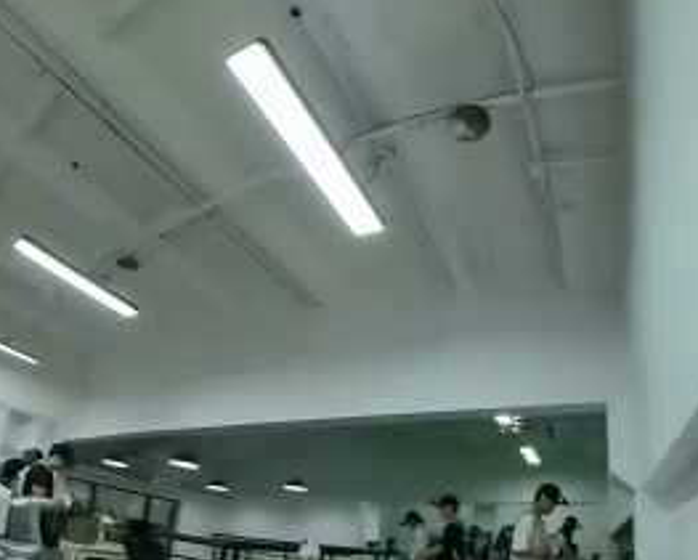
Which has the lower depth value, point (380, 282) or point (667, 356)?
Point (667, 356)

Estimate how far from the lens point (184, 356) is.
16.4 ft

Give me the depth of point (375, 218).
7.8 ft

